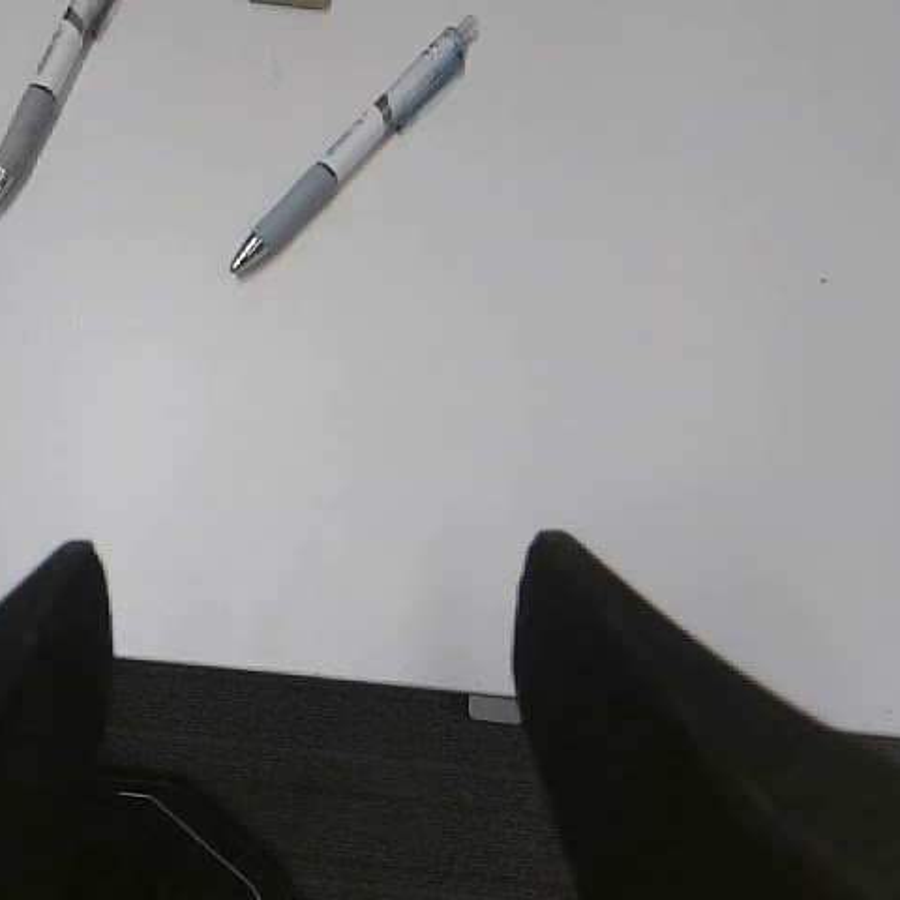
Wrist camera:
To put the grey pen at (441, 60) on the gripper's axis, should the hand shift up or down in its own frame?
It's up in the gripper's frame.
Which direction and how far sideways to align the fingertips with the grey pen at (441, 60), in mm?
I'd say 55 mm to the right.
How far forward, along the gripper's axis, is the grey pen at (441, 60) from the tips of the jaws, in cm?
Around 28.7 cm forward.
